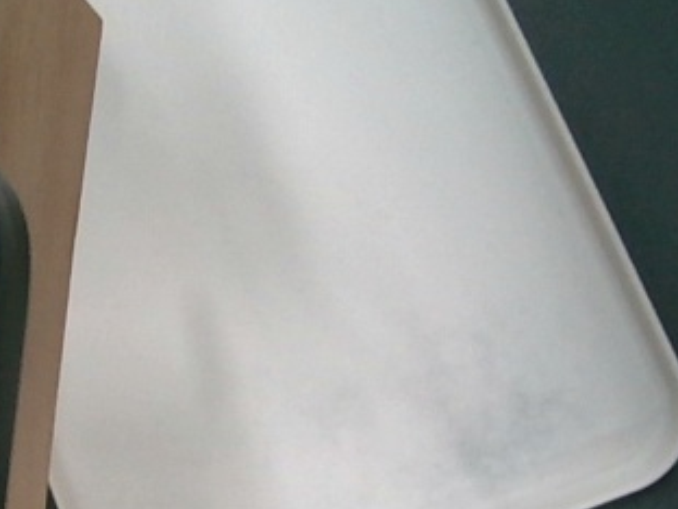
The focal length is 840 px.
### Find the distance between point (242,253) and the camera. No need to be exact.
The camera is 38 centimeters from point (242,253).

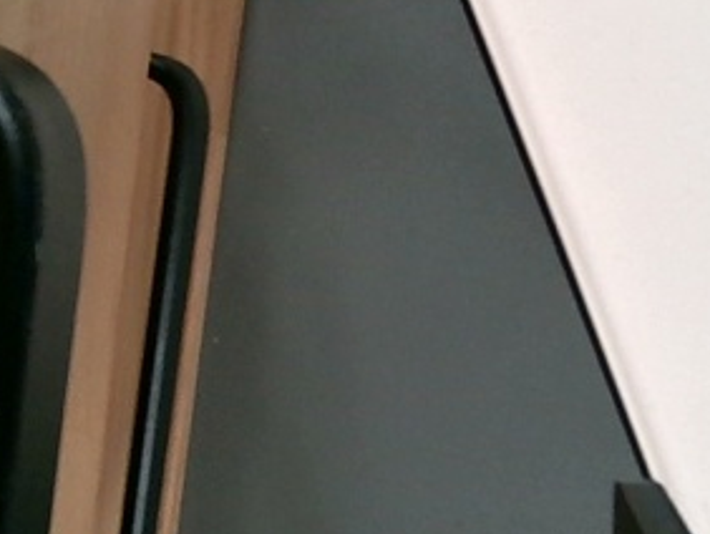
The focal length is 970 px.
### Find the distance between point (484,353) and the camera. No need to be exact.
The camera is 38 centimeters from point (484,353).

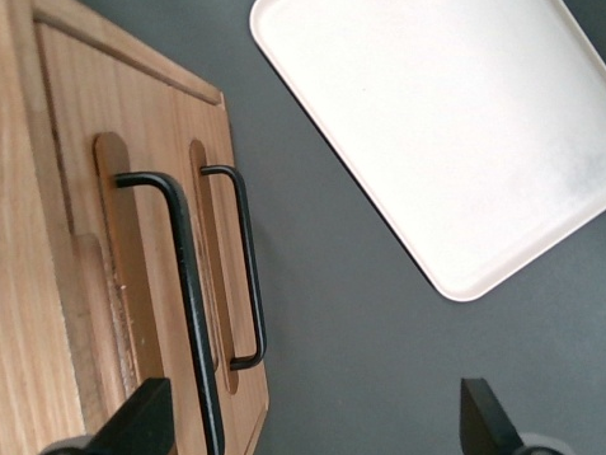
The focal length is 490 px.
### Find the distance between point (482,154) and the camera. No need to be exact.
The camera is 49 centimeters from point (482,154).

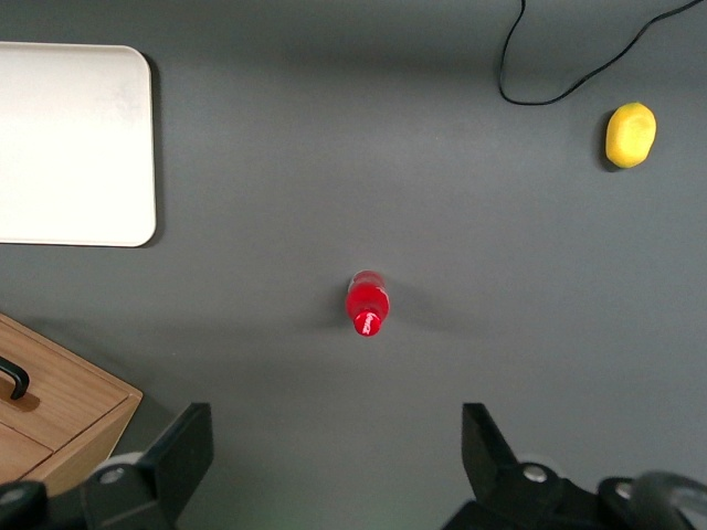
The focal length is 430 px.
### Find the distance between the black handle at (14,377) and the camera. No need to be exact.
The camera is 49 centimeters from the black handle at (14,377).

